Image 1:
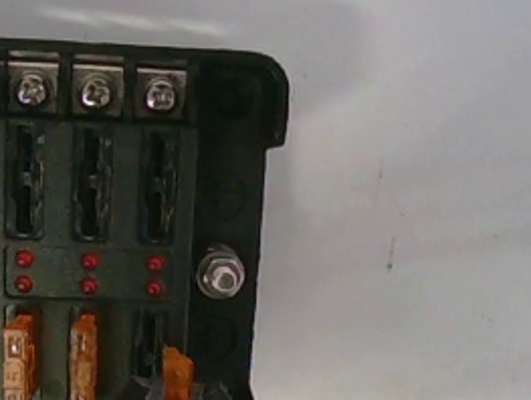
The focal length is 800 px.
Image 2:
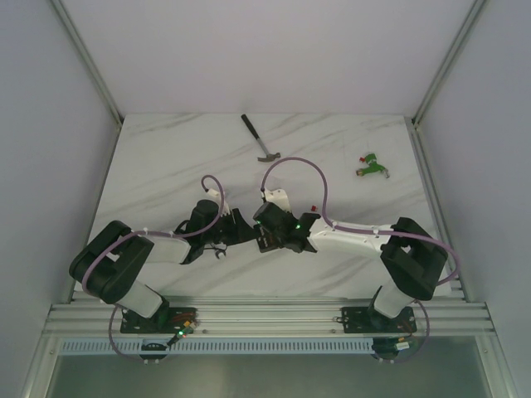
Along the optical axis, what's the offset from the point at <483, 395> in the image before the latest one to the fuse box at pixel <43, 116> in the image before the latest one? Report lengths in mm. About -49mm.
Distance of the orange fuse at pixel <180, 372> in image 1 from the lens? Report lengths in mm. About 146mm.
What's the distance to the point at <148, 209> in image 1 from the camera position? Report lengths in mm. About 150mm.
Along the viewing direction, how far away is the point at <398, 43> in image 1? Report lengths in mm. About 180mm.
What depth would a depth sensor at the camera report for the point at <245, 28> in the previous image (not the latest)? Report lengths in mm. About 175mm.
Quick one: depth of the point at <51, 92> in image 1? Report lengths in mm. About 144mm.
